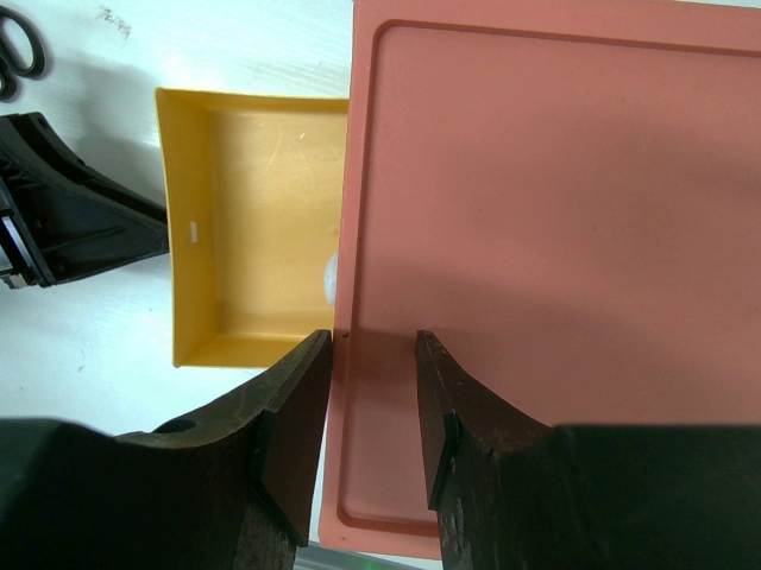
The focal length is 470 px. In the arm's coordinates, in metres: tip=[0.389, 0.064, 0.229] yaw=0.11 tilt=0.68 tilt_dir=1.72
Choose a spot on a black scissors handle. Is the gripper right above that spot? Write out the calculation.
Black scissors handle: pixel (36, 40)
Where the gripper would land: (373, 339)
Error right in the picture ≈ -0.258 m
Error up in the picture ≈ 0.154 m
Picture right, in the arm's axes = (cos(yaw), sin(yaw)) = (cos(0.11), sin(0.11)) = (0.994, 0.110)
Picture up, in the arm's axes = (-sin(yaw), cos(yaw)) = (-0.110, 0.994)
Move = error right × picture right + error up × picture up = -0.258 × (0.994, 0.110) + 0.154 × (-0.110, 0.994) = (-0.273, 0.125) m
Goal = tip + move = (0.389, 0.064) + (-0.273, 0.125) = (0.116, 0.189) m
Distance to move = √((-0.273)² + 0.125²) = 0.300 m
Lined up (within 0.02 m)? 0.300 ≥ 0.02, so no
